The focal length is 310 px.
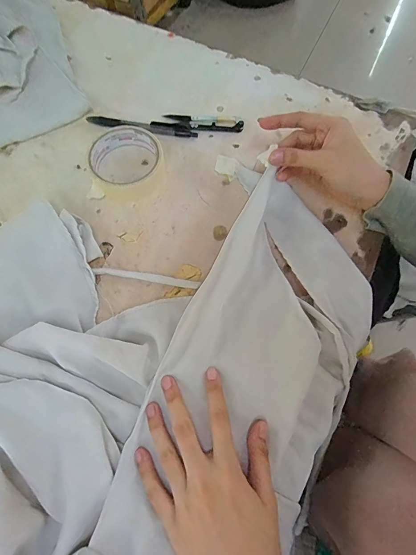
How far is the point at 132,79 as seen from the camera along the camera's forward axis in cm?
42.4

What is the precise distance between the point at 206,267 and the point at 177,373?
0.372 feet

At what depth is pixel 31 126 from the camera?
387 millimetres

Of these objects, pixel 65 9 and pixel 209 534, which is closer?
pixel 209 534

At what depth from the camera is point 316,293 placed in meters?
0.31

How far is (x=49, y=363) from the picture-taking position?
0.891 feet

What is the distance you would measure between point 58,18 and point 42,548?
0.64 metres

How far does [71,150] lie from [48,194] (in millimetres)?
66

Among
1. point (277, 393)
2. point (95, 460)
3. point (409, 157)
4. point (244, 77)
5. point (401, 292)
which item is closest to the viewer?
point (95, 460)

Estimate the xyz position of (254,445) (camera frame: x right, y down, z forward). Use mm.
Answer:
(40, 143, 261)

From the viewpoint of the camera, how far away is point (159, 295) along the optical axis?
317 mm

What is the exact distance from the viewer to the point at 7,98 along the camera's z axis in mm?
396

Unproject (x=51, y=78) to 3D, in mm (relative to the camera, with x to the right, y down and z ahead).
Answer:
(-210, -266, 410)

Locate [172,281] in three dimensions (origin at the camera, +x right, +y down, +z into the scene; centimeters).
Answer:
(-3.7, 0.4, 32.3)

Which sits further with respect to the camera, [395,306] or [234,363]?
[395,306]

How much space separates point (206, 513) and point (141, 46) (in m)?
0.56

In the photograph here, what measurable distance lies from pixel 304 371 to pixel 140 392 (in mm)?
152

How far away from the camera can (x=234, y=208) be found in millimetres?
355

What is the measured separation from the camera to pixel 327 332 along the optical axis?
0.29 m

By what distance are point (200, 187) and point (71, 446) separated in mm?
291

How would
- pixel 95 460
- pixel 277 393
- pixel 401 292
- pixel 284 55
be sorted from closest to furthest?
pixel 95 460
pixel 277 393
pixel 401 292
pixel 284 55

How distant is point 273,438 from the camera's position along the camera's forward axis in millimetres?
272
